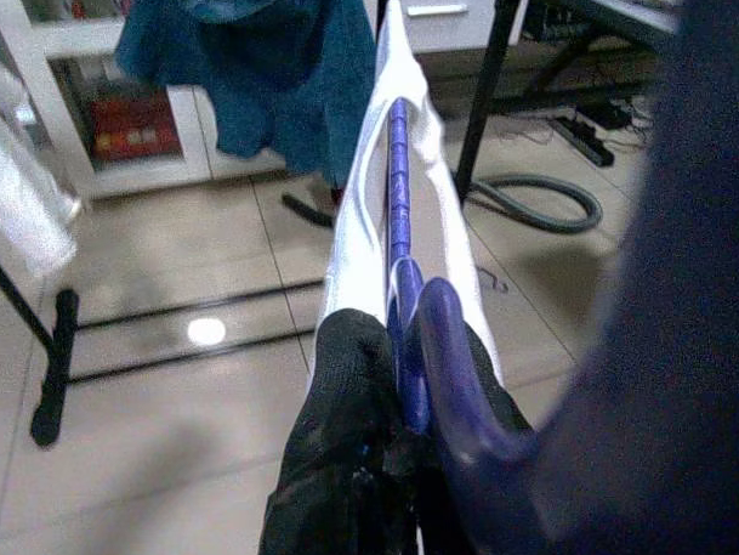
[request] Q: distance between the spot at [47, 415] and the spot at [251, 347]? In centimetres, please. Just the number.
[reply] 39.0
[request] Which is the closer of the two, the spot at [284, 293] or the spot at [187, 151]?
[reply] spot at [284, 293]
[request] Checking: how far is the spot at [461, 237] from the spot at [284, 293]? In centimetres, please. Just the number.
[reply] 102.8
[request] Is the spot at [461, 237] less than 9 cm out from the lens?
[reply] No
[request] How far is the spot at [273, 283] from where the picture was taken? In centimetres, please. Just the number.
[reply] 117.1
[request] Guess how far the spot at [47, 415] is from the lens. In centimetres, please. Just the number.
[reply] 88.7
